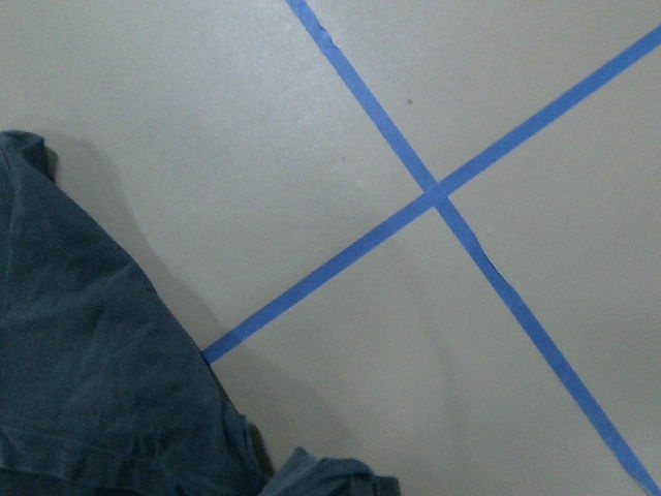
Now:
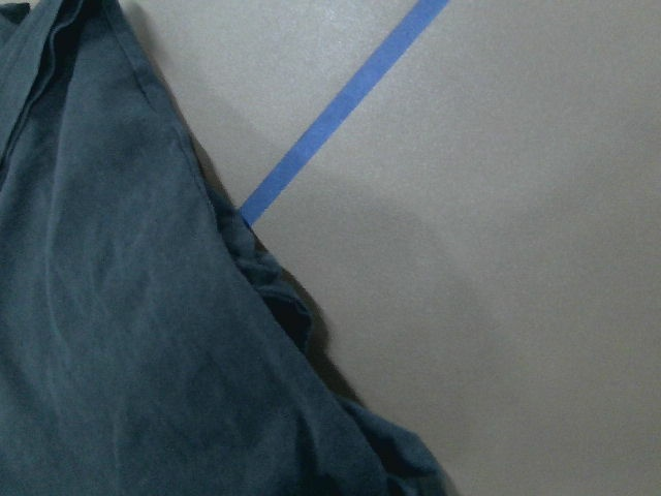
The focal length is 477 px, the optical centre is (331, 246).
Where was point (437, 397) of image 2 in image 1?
out of view
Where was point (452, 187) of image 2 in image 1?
[349, 370]
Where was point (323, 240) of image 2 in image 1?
[261, 385]
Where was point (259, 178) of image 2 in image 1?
[223, 331]
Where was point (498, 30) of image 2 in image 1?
[393, 279]
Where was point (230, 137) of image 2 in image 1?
[205, 296]
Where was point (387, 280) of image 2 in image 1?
[299, 420]
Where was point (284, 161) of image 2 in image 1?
[243, 324]
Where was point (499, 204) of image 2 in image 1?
[374, 387]
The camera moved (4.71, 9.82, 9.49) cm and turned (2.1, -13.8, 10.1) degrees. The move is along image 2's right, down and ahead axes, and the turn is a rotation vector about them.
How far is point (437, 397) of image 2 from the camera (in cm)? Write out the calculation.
Same point in image 1: out of view, so can't triangulate
Estimated depth ≈ 17.5 cm
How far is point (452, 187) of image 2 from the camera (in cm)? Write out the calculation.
Same point in image 1: (349, 370)
Lens distortion: small
Without the rotation = (349, 370) rotated by (-2.1, 13.8, -10.1) degrees = (492, 379)
Disparity in y = 379 − 187 = 192 px
Pixels from centre = 379 − 246 = 133 px
Depth = (focal length × move down − pixels from centre × move ahead) / disparity = (477 × 9.82 − 133 × 9.49) / 192 = (4684.14 − 1262.17) / 192 = 3421.97 / 192 = 17.8 cm
